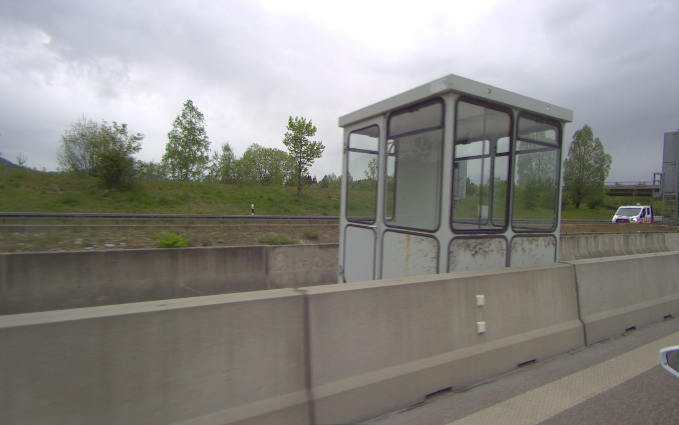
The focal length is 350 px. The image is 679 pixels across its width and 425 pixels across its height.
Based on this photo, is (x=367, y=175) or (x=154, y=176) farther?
(x=367, y=175)

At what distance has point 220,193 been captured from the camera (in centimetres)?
2753

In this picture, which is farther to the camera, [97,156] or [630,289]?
[97,156]

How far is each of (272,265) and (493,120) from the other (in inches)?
164

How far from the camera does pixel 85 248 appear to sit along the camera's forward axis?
5214mm

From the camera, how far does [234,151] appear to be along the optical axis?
3452cm

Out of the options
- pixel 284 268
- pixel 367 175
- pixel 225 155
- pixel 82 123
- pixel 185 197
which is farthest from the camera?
pixel 367 175

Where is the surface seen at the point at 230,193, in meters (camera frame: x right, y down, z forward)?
(-8.95, -1.62, 27.84)

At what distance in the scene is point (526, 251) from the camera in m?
4.44

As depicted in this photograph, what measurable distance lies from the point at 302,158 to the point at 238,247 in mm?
25183

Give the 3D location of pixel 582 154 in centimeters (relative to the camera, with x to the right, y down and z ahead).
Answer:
(4330, -1050, 6256)

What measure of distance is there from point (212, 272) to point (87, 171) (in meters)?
25.4

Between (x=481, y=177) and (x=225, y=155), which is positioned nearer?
(x=481, y=177)

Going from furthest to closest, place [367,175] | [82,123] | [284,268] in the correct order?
[367,175] → [82,123] → [284,268]

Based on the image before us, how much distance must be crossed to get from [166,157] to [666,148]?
35.7m

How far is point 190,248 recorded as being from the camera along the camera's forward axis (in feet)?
18.5

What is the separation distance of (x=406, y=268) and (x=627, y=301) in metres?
3.16

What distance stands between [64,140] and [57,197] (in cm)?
811

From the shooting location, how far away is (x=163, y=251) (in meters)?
5.33

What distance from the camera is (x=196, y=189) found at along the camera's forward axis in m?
27.3

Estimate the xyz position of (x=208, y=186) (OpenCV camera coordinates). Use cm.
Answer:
(-1088, -220, 2847)

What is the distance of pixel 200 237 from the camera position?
21.3 feet

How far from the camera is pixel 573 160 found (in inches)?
2457
